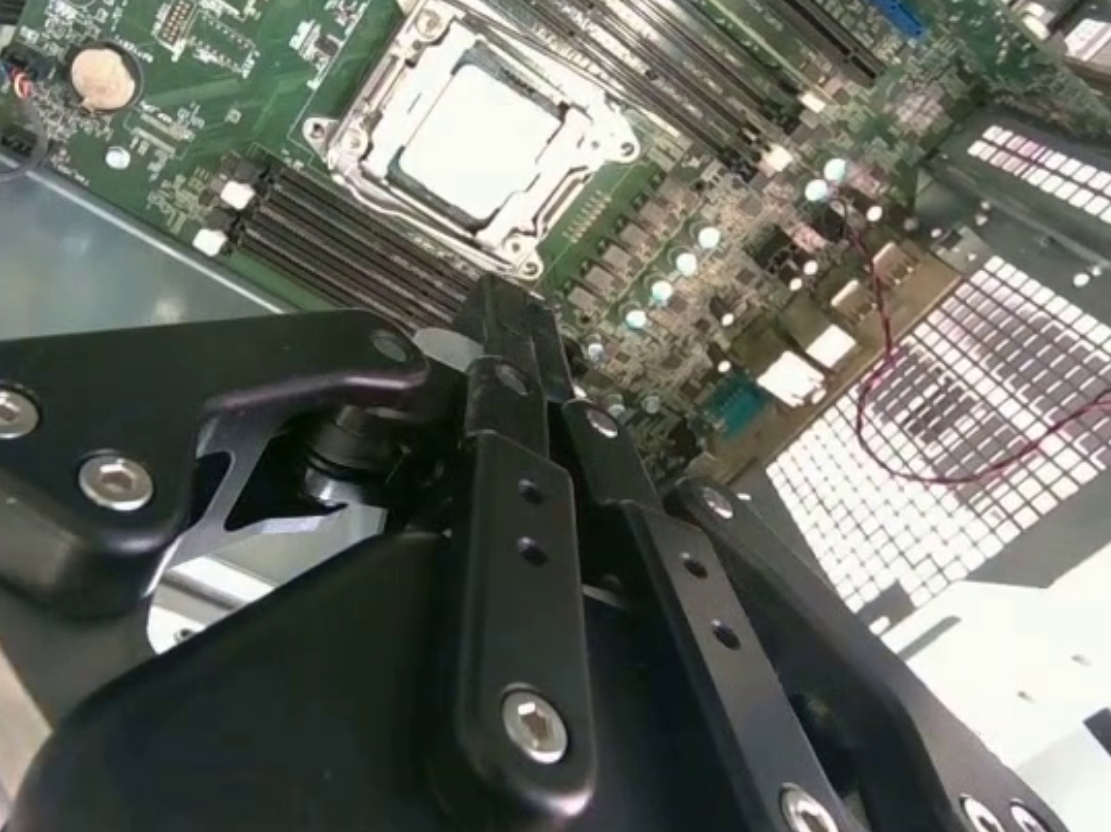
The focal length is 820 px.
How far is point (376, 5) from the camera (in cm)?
26.5
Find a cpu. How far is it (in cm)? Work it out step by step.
Pixel: (478, 139)
Opposite edges: (442, 200), (515, 90)
Span in the image = √((515 − 442)² + (200 − 90)²) = 132 px
True span ≈ 4.5 cm
Distance = focal length × true span ÷ span in the image = 820 × 4.5 ÷ 132 = 28.0 cm
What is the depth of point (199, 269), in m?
0.301
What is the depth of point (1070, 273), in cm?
25.2
